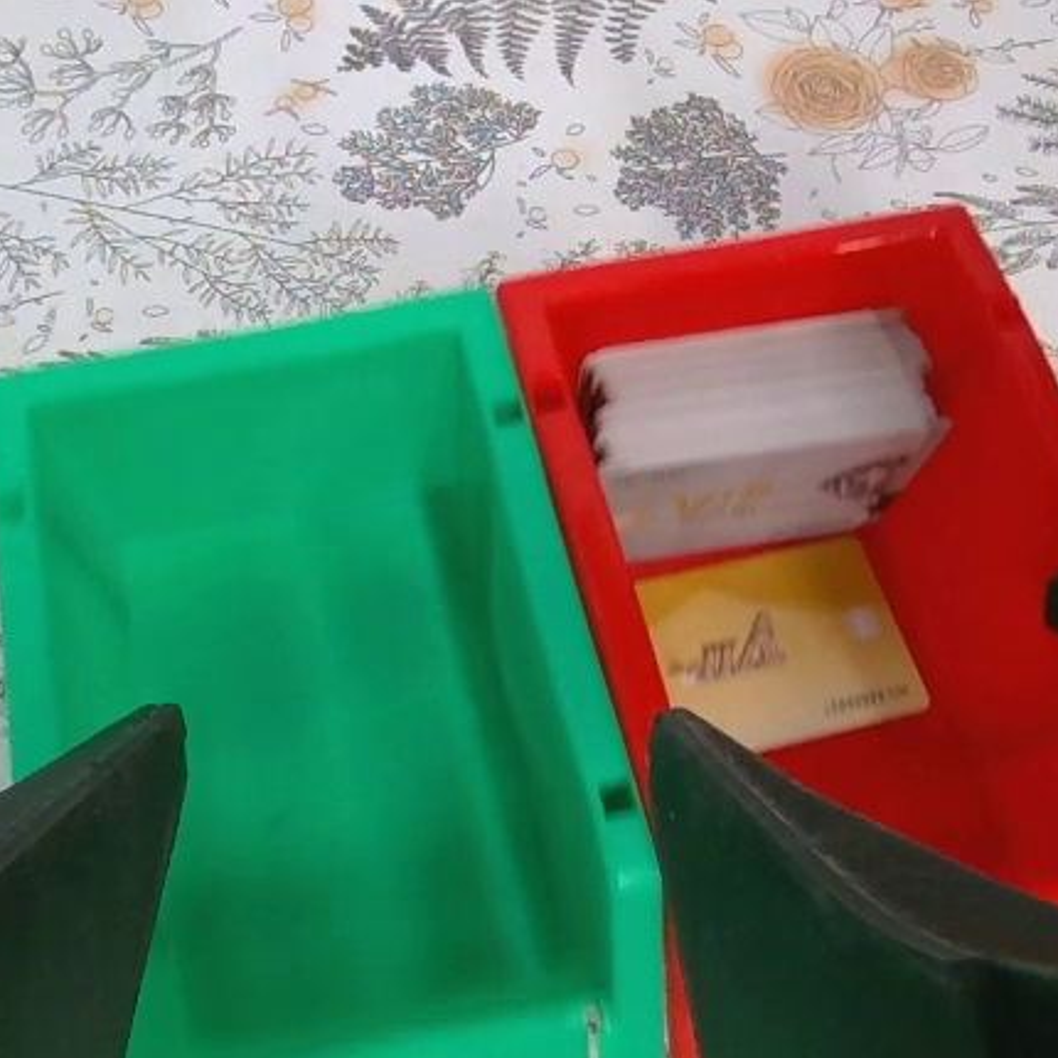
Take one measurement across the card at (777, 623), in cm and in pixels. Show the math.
Real span ≈ 5.4 cm
Endpoints: (760, 555), (806, 739)
Span in the image = √((806 − 760)² + (739 − 555)²) = 190 px
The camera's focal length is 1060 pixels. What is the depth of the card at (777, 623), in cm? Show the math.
Distance = focal length × real span ÷ span in the image = 1060 × 5.4 ÷ 190 = 30.1 cm
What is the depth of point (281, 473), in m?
0.29
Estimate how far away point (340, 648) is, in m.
0.30
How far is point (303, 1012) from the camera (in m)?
0.26
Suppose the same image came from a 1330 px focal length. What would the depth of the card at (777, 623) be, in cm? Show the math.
Distance = focal length × real span ÷ span in the image = 1330 × 5.4 ÷ 190 = 37.8 cm
